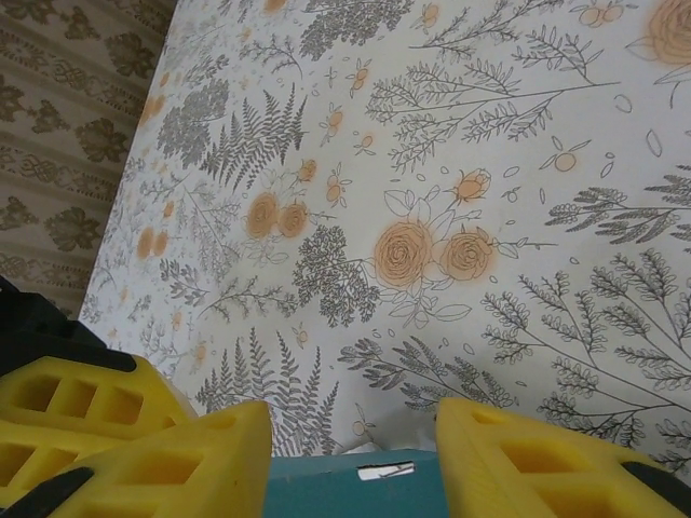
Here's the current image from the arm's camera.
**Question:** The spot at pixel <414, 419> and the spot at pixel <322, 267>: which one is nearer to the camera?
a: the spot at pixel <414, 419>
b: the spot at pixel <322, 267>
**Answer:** a: the spot at pixel <414, 419>

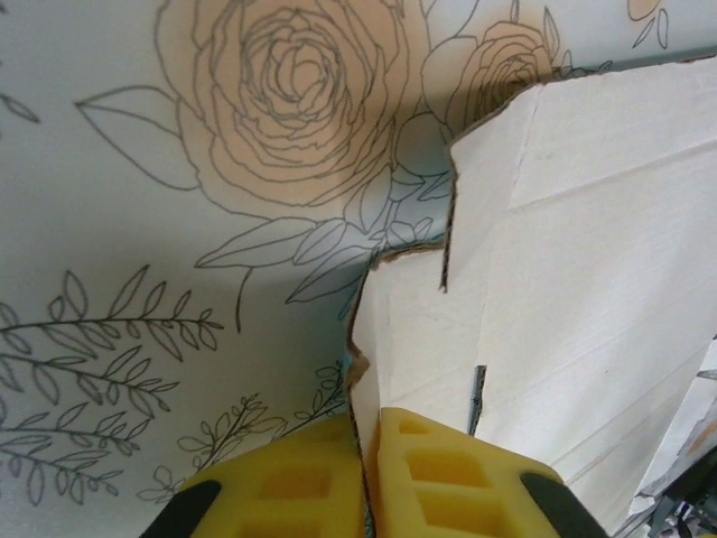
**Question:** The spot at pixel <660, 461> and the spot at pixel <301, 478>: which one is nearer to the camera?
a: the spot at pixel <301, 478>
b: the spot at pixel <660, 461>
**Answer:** a: the spot at pixel <301, 478>

